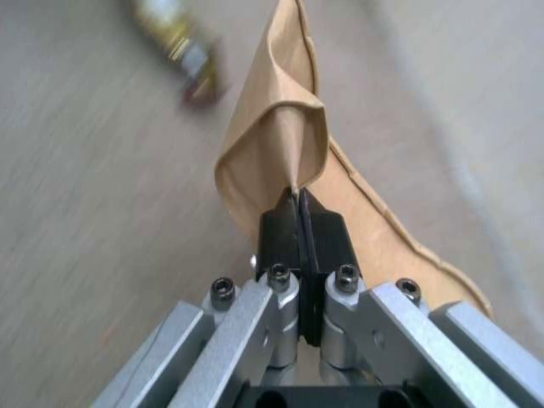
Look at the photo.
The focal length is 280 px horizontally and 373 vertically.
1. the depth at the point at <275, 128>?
13.3cm
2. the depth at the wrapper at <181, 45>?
25.5cm
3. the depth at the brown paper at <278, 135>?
13.3cm
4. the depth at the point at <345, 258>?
10.3cm
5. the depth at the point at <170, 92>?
24.8cm
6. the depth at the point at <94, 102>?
20.9cm
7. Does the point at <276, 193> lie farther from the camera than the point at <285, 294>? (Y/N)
Y
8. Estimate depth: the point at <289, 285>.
9.4cm
